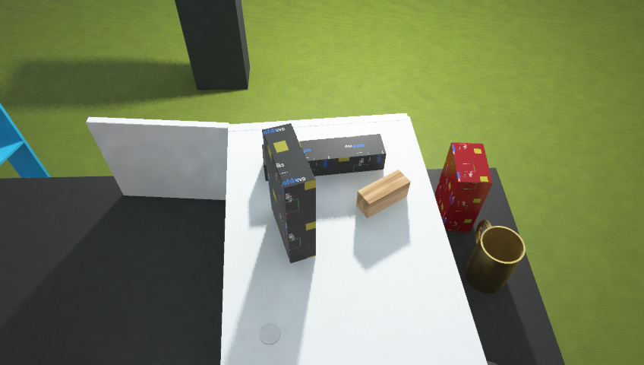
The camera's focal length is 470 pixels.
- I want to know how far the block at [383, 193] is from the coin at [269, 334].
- 9.7 in
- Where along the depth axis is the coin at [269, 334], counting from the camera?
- 22.7 in
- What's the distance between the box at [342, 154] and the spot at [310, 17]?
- 84.3 in
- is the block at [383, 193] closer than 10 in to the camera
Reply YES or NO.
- NO
